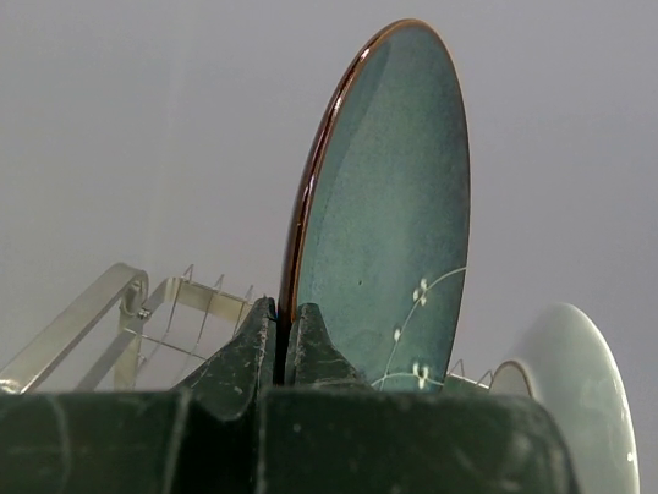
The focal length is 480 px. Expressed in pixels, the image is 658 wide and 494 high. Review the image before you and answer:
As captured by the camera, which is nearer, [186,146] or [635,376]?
[186,146]

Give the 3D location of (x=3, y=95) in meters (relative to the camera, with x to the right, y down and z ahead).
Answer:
(-0.323, -0.150, 0.461)

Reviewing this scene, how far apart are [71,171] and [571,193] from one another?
50.9 centimetres

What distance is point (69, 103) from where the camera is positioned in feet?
1.522

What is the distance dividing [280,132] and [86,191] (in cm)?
22.3

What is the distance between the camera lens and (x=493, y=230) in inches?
19.62

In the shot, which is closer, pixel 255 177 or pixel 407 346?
pixel 407 346

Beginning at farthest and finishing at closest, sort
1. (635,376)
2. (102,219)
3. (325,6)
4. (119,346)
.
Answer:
(635,376), (102,219), (325,6), (119,346)

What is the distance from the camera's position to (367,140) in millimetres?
193

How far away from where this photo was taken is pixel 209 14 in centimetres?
42.3

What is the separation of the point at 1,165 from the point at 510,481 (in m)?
0.596

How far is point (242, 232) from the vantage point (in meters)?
0.519

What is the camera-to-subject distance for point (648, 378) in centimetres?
56.6

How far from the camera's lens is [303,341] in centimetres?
10.5

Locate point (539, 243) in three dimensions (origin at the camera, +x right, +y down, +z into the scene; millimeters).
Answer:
(216, -3, 501)

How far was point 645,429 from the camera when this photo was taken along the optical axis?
1.985 feet

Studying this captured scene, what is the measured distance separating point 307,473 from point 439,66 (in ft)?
0.727

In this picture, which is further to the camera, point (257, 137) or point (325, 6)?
point (257, 137)

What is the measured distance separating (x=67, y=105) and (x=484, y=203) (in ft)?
1.396

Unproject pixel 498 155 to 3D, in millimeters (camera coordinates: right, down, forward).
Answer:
(160, -86, 463)

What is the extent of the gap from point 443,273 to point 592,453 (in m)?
0.118

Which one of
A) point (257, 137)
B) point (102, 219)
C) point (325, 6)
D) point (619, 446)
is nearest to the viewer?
point (619, 446)

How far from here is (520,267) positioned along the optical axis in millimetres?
514
